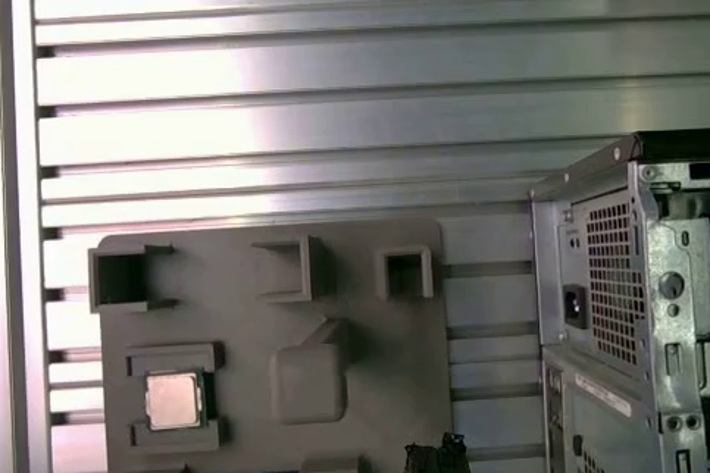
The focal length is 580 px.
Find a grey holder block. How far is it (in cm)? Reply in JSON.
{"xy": [307, 370], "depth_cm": 23.0}
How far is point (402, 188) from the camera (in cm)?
38.0
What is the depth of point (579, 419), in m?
0.299
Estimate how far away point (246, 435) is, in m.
0.366
